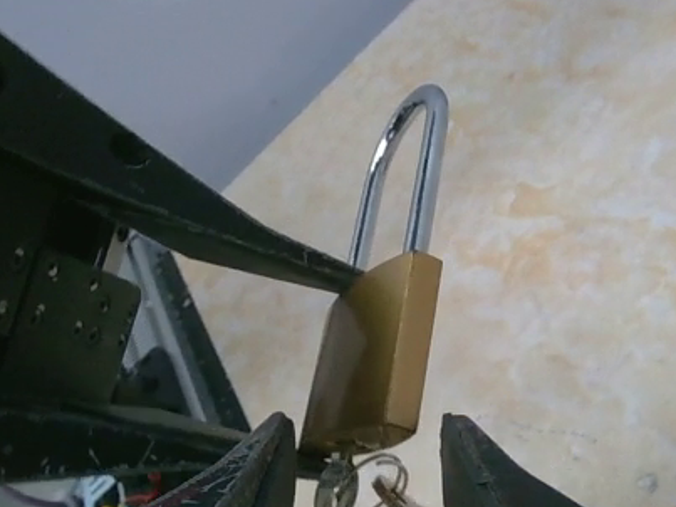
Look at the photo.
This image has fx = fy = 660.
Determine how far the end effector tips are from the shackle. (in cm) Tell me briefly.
About 10 centimetres straight-line.

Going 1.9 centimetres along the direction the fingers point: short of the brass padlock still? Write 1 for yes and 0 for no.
0

